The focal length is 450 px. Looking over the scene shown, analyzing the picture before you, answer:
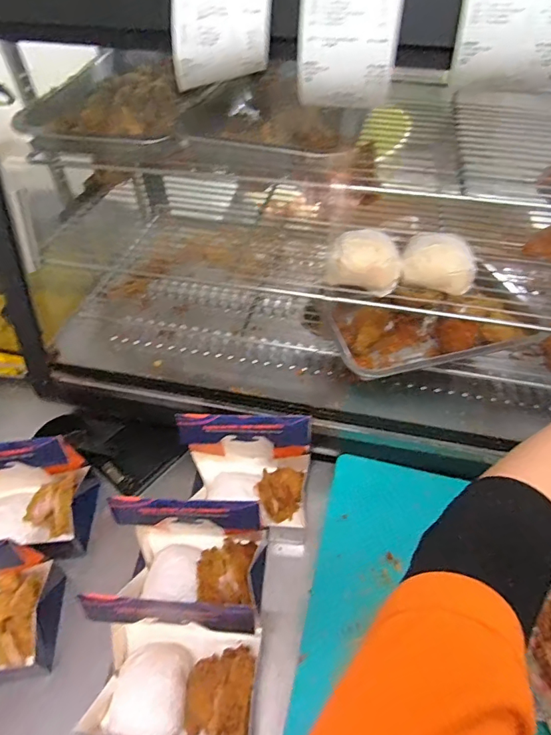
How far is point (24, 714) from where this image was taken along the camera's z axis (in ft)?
1.72

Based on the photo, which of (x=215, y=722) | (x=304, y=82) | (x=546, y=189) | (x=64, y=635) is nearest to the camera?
(x=304, y=82)

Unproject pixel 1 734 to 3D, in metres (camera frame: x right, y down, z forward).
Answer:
(-0.294, 0.394, 0.516)

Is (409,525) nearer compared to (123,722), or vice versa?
(123,722)

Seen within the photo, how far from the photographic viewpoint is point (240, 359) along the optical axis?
0.70m

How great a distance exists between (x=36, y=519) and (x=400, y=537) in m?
0.48

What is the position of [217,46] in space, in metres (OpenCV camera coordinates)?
(-0.050, -0.279, 0.372)

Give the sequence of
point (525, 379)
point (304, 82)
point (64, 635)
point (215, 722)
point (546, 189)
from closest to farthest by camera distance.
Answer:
point (304, 82) → point (215, 722) → point (64, 635) → point (525, 379) → point (546, 189)

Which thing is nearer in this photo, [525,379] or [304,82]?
[304,82]

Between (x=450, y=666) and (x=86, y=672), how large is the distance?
0.53 metres

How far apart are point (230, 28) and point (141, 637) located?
2.097 ft

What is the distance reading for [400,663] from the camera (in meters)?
0.21

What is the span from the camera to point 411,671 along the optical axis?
205mm

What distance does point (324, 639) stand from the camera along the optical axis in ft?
1.67

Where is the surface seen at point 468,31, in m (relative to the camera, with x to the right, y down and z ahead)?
(0.155, -0.269, 0.336)

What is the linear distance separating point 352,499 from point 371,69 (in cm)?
48.4

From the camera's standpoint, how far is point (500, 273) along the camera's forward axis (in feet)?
2.74

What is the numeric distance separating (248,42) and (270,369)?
0.43 meters

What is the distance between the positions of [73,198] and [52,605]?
564 mm

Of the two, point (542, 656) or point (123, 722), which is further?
point (123, 722)

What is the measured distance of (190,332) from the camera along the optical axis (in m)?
0.74

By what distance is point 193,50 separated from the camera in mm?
375

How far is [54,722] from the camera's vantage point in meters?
0.52
